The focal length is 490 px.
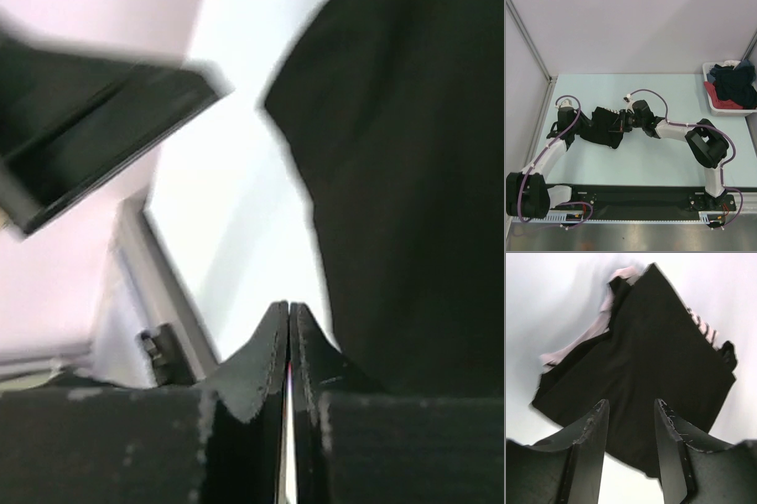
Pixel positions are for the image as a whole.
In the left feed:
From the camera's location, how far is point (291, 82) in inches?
12.96

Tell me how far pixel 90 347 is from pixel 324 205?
610mm

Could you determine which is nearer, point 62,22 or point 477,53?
point 477,53

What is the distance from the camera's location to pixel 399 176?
0.819ft

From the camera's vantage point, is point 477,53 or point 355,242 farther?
point 355,242

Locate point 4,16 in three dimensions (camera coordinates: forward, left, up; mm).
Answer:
(460, 227, 217)

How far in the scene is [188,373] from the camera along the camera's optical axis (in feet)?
1.64

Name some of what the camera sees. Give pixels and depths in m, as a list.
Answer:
- black cloth (484, 172): 0.211 m

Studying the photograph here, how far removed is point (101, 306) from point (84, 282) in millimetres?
57

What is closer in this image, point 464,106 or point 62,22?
point 464,106

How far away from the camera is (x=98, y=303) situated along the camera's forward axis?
747 millimetres

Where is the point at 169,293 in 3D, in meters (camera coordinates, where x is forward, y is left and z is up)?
(0.528, 0.088, -0.043)

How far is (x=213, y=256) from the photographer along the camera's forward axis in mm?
461

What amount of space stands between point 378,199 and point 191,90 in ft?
0.40

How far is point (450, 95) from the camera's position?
223 mm

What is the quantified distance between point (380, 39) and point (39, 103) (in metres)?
0.18

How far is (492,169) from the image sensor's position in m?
0.21

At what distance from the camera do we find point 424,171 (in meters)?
0.23
